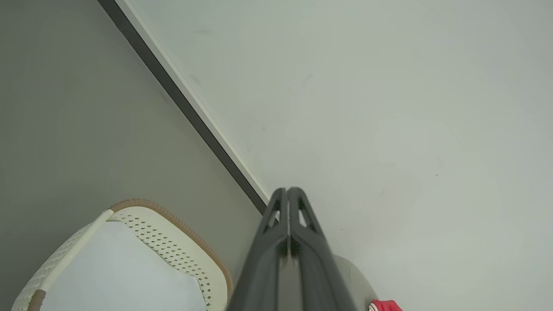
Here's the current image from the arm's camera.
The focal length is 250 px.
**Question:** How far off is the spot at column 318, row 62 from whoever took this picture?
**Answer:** 0.595 m

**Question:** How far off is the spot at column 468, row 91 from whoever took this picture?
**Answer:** 0.560 m

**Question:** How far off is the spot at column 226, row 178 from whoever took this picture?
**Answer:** 0.820 m

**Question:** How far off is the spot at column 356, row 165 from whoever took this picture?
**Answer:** 0.731 m

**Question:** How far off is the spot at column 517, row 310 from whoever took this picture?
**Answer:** 0.964 m

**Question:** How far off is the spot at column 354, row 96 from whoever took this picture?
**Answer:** 0.622 m

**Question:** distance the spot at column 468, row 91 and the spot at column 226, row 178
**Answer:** 0.699 m

